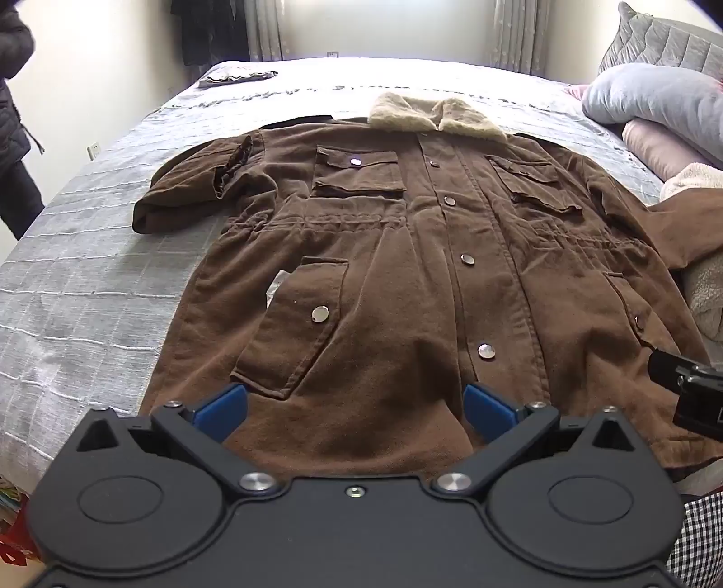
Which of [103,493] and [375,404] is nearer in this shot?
[103,493]

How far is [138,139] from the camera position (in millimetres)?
665

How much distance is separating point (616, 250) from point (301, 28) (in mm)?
2540

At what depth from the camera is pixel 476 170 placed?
454mm

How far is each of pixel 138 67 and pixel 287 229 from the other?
6.569 ft

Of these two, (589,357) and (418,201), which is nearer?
(589,357)

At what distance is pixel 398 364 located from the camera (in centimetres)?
23.6

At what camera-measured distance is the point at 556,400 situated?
8.86 inches

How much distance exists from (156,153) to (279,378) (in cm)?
63.5

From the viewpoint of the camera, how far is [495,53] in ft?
5.703

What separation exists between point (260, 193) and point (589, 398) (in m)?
0.424

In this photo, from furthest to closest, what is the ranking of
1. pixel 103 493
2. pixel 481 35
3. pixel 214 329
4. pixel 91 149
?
pixel 481 35
pixel 91 149
pixel 214 329
pixel 103 493

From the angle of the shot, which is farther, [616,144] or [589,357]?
[616,144]

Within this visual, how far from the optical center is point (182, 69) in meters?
1.690

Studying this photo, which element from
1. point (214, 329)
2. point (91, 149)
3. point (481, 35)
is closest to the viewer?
point (214, 329)

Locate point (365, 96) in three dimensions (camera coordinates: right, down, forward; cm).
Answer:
(2.7, -54.8, 75.6)

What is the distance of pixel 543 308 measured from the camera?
0.278 metres

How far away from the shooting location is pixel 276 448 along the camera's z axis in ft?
0.693

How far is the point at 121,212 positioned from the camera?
1.423 ft

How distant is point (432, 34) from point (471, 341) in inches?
101.14

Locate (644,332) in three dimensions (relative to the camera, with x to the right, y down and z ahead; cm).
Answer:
(30.0, 2.7, 25.2)

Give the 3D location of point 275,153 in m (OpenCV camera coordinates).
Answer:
(-0.120, -0.231, 0.462)

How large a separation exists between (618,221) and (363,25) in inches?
94.53
